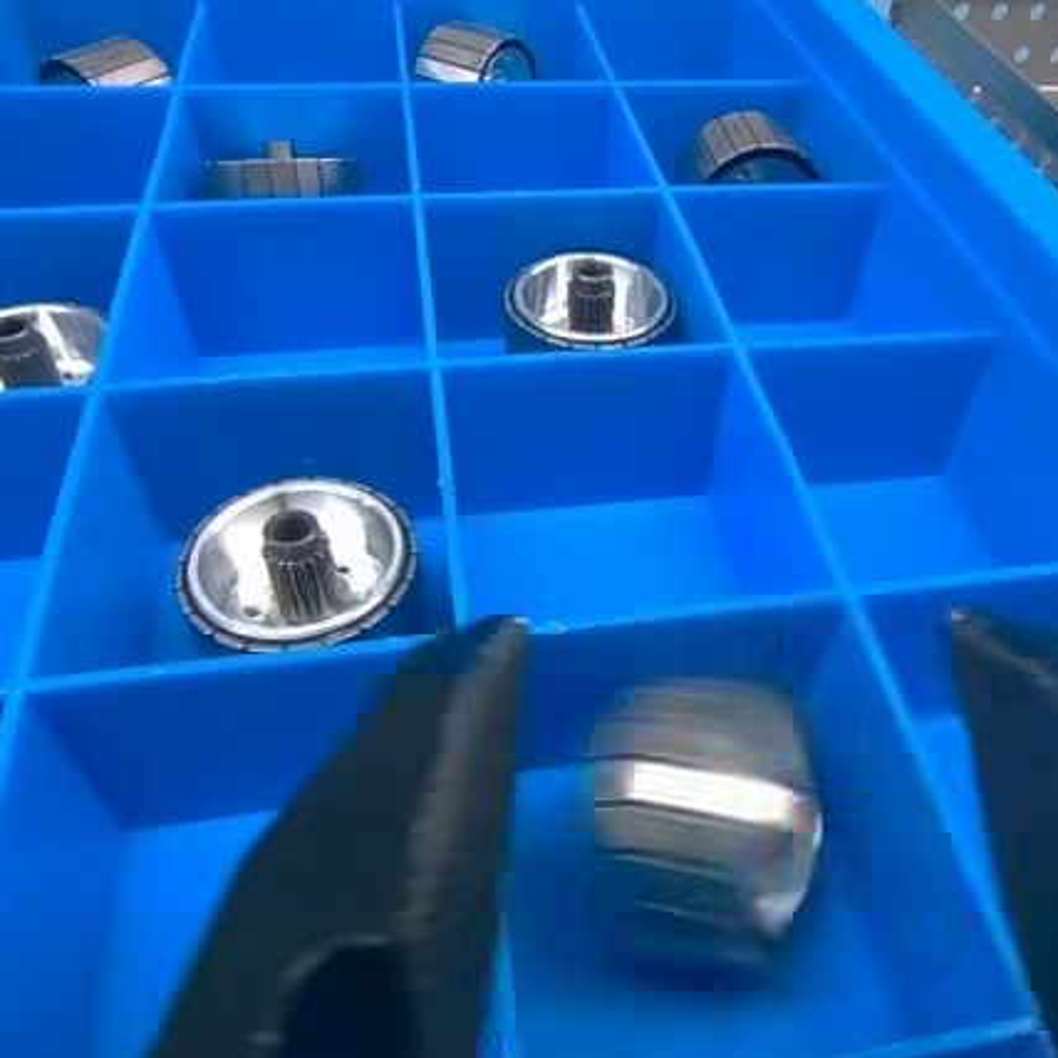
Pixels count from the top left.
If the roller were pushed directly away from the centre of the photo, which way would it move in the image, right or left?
right
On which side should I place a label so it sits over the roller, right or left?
right
